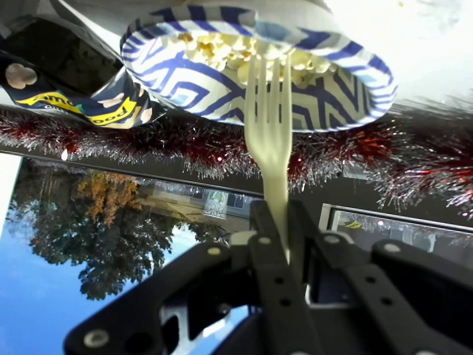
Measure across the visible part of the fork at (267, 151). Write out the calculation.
Physical size ≈ 1.9 cm
Edge pixels: (249, 152), (290, 151)
Apparent size = √((290 - 249)² + (152 - 151)²) = 41 px
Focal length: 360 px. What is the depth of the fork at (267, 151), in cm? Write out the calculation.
Depth = focal length × physical size / apparent size = 360 × 1.9 / 41 = 16.7 cm
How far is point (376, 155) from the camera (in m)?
0.330
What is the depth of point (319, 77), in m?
0.223
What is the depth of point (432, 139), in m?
0.315
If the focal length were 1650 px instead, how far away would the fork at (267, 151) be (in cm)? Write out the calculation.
Depth = focal length × physical size / apparent size = 1650 × 1.9 / 41 = 76.5 cm
